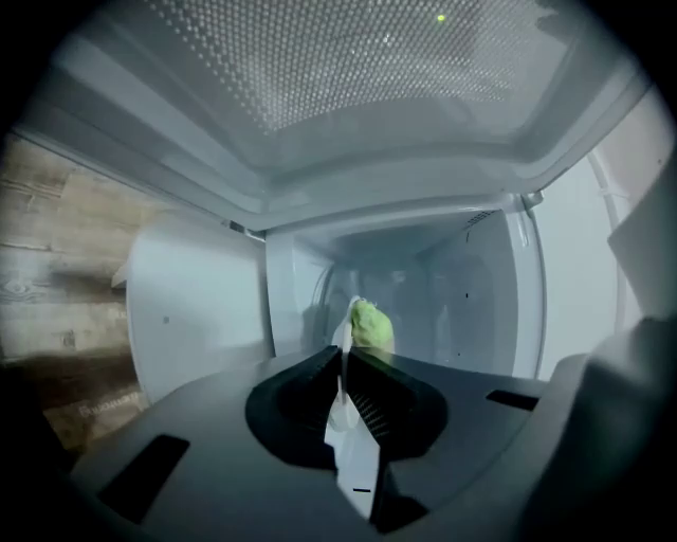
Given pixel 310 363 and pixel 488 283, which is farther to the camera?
pixel 488 283

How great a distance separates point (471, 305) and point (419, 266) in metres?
0.14

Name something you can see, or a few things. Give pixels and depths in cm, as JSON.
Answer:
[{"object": "green stem", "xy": [370, 323], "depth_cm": 11.0}]

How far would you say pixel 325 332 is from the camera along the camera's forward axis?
0.18m

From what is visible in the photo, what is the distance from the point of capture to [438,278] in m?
0.27

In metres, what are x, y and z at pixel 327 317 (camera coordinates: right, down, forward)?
(-0.015, 0.058, 0.191)

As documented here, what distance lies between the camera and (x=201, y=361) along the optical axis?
0.242ft

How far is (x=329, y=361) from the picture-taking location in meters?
0.09

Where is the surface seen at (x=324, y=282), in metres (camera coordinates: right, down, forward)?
(-0.019, 0.015, 0.189)

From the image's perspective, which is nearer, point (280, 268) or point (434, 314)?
point (280, 268)

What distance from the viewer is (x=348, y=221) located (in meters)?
0.12

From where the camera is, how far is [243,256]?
0.412 ft

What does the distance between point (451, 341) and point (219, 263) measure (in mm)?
341

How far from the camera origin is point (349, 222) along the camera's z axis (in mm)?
117

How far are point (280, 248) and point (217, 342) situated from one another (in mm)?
87

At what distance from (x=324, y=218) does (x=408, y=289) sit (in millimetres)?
271

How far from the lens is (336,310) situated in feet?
0.73

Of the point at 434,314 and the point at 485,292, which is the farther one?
the point at 434,314
